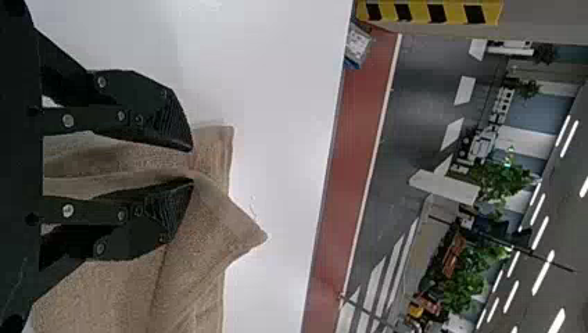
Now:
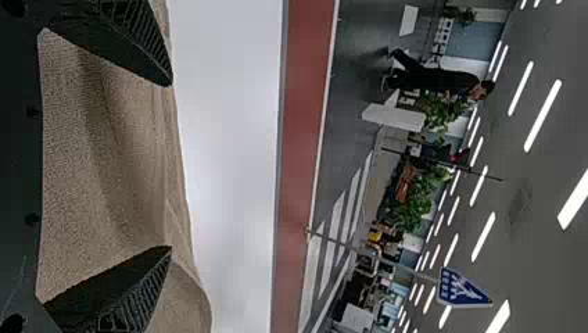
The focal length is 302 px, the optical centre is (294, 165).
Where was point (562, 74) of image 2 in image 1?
out of view
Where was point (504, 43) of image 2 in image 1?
[573, 118]
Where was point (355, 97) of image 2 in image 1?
[403, 164]
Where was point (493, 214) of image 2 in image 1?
[561, 311]
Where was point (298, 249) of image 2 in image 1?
[330, 312]
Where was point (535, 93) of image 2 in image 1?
out of view
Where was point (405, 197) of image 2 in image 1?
[453, 272]
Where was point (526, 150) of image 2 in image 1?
out of view
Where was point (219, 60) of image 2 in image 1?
[271, 172]
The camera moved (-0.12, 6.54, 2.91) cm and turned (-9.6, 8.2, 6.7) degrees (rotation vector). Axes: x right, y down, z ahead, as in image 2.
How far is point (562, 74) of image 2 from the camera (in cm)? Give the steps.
Same point in image 1: out of view, so can't triangulate
Estimated depth ≈ 480.7 cm
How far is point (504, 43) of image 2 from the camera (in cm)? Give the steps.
Same point in image 1: (573, 118)
Lens distortion: small
Without the rotation = (573, 118) rotated by (9.6, -8.2, -6.7) degrees = (503, 44)
Parallax in x = 503 - 504 = -1 px, too small to triangulate
Estimated depth ≈ 1070.7 cm
